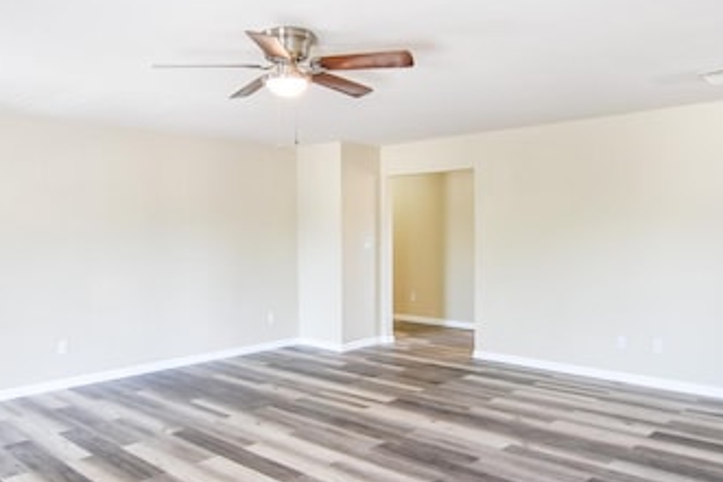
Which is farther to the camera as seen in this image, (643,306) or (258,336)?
(258,336)

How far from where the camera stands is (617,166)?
5882 mm

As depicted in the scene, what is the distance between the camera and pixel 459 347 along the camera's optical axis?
7.60 metres

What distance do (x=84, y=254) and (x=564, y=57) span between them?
4648 millimetres

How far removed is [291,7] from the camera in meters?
2.84

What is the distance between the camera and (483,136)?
22.5 ft

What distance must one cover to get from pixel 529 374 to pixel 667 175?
2350 millimetres

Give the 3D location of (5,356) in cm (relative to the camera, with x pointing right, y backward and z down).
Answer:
(-326, -513, 105)

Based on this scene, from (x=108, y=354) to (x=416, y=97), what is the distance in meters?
3.98

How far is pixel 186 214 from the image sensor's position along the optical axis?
6518mm

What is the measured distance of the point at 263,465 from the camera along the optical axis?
3728 mm

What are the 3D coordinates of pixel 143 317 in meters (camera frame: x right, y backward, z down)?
(-2.36, -6.13, 0.82)

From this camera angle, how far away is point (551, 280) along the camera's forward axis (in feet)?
20.8

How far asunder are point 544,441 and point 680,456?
2.76 feet

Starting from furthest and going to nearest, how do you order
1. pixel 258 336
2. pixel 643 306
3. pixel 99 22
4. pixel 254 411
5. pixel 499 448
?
pixel 258 336
pixel 643 306
pixel 254 411
pixel 499 448
pixel 99 22

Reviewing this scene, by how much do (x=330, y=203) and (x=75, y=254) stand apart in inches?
122

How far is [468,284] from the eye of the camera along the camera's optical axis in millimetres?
9240

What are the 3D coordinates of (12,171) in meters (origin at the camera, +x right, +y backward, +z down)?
(-3.22, -5.17, -0.64)

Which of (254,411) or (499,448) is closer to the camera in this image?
(499,448)

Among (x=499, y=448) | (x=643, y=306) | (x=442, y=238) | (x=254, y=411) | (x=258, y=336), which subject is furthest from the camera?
(x=442, y=238)

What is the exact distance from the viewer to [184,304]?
6.52 meters

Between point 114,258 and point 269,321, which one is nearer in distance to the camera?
point 114,258

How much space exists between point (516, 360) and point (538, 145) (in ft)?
7.84
